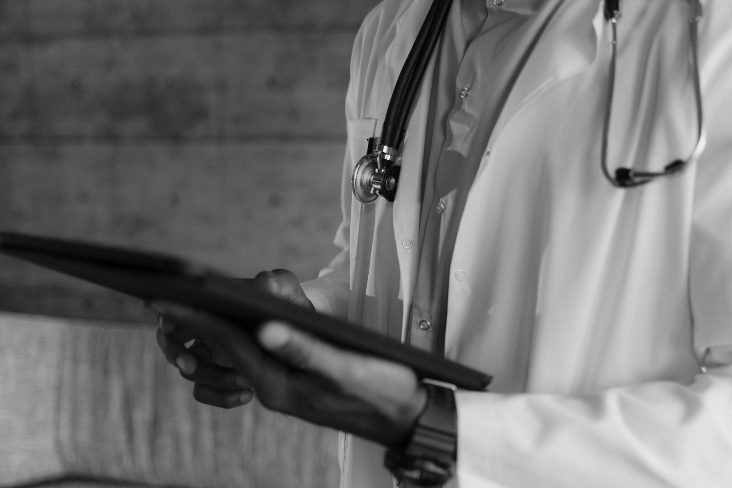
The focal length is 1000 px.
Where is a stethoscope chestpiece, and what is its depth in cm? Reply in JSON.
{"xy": [375, 175], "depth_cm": 88.0}
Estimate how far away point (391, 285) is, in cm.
92.0
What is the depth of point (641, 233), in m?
0.746
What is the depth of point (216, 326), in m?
0.655
